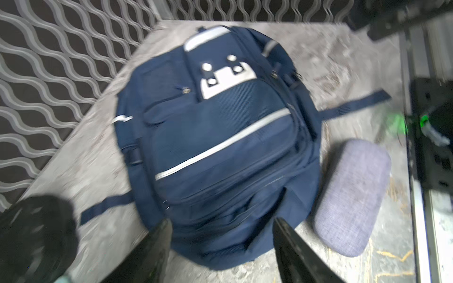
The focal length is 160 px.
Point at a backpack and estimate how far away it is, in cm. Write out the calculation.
Location: (217, 120)
Edge pixels: (179, 253), (278, 44)
Size in the image = sqrt((278 - 179)**2 + (253 - 44)**2) = 231 px
True size ~ 39.5 cm
Distance from the camera = focal length * true size / size in the image = 160 * 39.5 / 231 = 27.4 cm
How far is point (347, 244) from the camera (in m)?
0.196
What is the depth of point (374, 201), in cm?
20.8
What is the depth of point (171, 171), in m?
0.248
